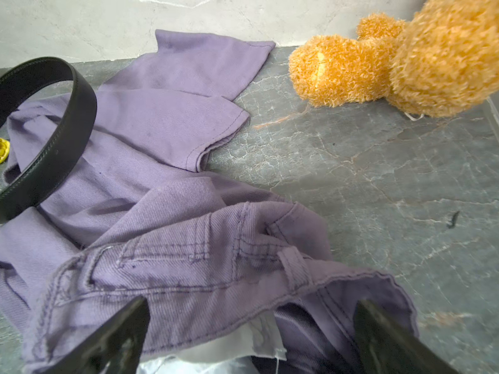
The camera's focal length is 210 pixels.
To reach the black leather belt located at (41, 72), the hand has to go left.
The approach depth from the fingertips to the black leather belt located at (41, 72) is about 27 centimeters.
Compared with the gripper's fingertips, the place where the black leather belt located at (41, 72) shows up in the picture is higher.
